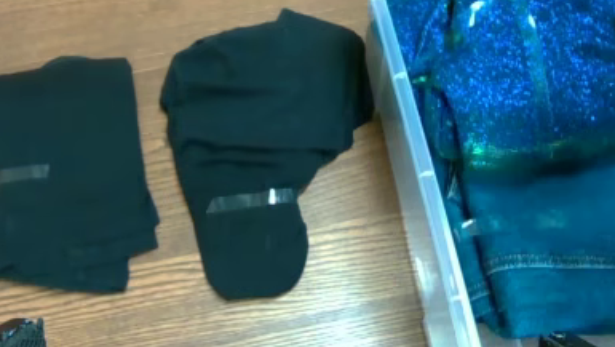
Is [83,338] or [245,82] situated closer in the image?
[83,338]

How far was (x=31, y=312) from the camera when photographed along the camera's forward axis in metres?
0.415

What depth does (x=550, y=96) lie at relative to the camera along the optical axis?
0.381 m

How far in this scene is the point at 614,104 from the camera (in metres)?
0.388

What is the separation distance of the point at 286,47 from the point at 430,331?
0.293m

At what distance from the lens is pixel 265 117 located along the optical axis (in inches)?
18.73

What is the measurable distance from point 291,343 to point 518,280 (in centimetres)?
17.6

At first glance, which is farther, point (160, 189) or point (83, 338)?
point (160, 189)

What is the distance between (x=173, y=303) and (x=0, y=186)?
0.608 feet

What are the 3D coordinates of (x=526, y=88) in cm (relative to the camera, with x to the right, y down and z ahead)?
(15.9, -6.2, 38.1)

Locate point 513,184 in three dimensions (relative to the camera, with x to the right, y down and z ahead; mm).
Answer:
(158, 9, 403)

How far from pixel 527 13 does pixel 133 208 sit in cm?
35.6

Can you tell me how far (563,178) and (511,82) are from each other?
91mm

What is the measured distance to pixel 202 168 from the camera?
461mm

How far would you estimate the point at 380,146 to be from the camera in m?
0.499

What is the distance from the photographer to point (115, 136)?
0.475 metres

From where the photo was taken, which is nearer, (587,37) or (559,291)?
(559,291)

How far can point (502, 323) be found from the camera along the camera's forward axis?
37.3 centimetres

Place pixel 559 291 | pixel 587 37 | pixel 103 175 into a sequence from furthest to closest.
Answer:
1. pixel 103 175
2. pixel 587 37
3. pixel 559 291

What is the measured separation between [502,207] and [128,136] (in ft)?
1.082

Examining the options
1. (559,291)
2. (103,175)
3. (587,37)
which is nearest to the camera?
(559,291)

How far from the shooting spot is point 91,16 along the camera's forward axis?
57.3 cm

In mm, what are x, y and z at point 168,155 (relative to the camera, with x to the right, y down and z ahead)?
(-132, -17, 488)
